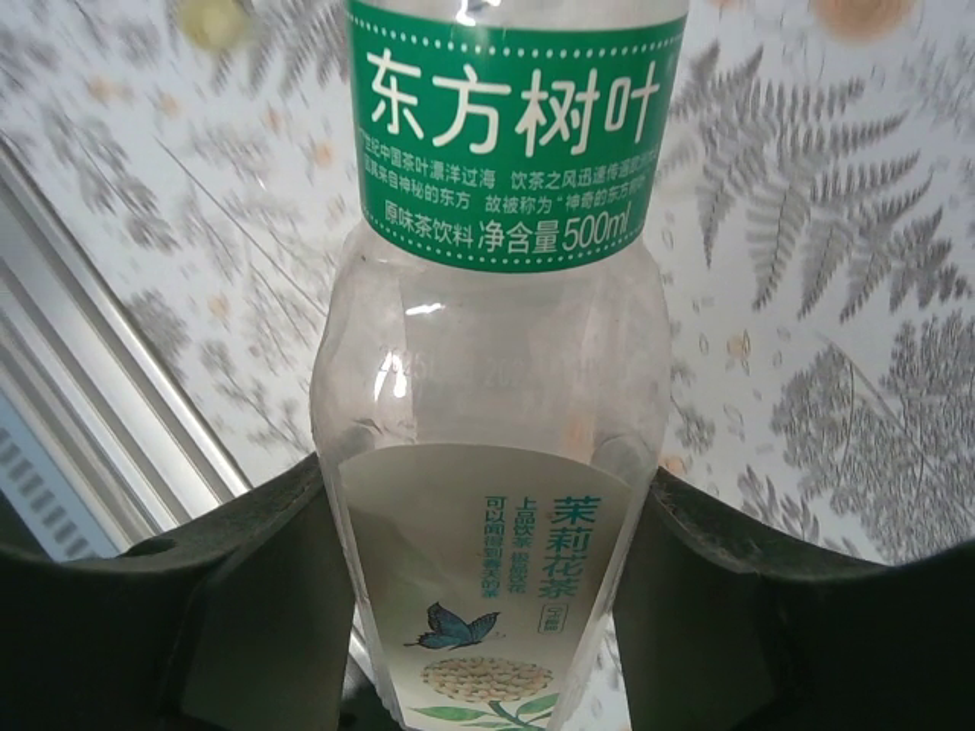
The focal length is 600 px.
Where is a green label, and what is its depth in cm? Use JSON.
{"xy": [509, 143], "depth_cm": 6.3}
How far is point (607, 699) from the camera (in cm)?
30.1
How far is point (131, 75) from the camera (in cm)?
31.2
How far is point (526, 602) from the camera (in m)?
0.099
